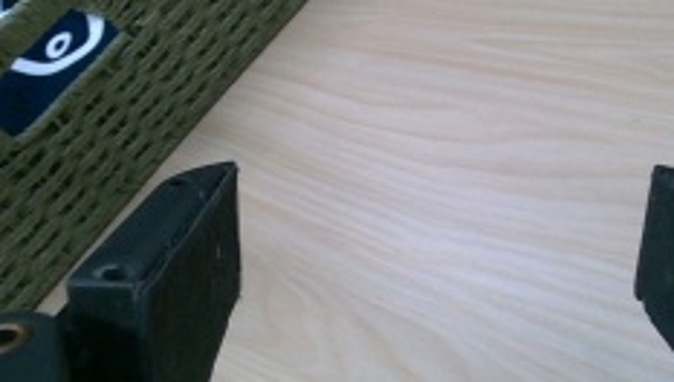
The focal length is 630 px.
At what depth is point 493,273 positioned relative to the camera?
255 mm

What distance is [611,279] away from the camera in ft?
0.759

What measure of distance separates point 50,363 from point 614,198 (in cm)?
23.4

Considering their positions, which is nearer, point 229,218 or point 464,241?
point 229,218

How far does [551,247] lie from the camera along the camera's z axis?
0.250 metres

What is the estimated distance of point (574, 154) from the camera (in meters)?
0.270

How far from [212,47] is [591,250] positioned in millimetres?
261

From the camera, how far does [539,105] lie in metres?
0.294

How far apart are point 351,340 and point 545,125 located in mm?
131

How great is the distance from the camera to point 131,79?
0.368 m

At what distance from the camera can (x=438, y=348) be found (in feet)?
0.812

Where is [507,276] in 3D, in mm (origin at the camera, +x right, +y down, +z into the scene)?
(69, 34, 252)

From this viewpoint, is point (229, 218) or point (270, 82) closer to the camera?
point (229, 218)

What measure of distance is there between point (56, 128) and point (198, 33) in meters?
0.100

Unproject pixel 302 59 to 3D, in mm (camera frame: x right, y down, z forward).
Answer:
(-22, -84, 400)

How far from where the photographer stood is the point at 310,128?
0.357 m

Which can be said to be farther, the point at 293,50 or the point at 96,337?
the point at 293,50
